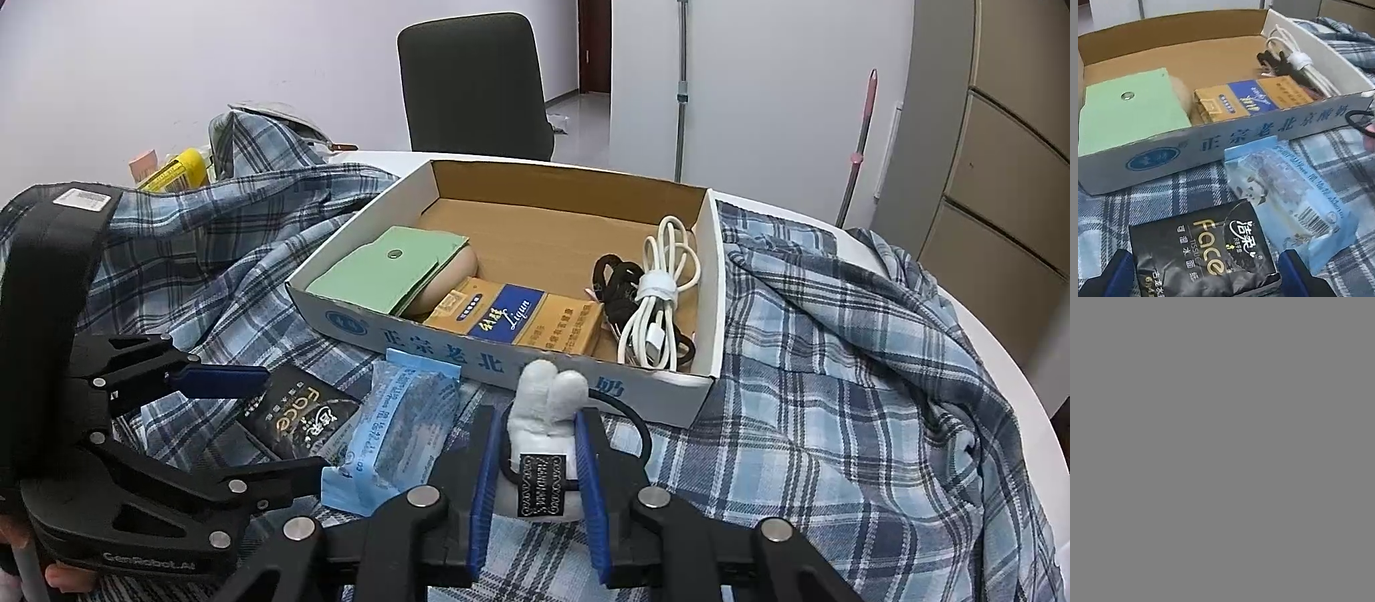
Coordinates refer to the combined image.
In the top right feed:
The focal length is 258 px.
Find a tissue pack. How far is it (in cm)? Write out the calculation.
Location: (1205, 264)
Opposite edges: (1137, 273), (1266, 241)
Apparent span = sqrt((1266 - 1137)**2 + (273 - 241)**2) = 133 px
Real span ~ 6.2 cm
Distance from the camera = focal length * real span / apparent span = 258 * 6.2 / 133 = 12.0 cm
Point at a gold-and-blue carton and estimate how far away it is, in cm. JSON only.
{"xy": [1248, 99], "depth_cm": 18.4}
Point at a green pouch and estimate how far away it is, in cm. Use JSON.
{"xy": [1130, 116], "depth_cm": 15.7}
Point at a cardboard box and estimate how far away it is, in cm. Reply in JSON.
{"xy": [1207, 150], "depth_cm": 15.6}
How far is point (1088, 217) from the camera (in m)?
0.135
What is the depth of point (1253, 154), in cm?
13.9
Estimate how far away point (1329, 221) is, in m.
0.109
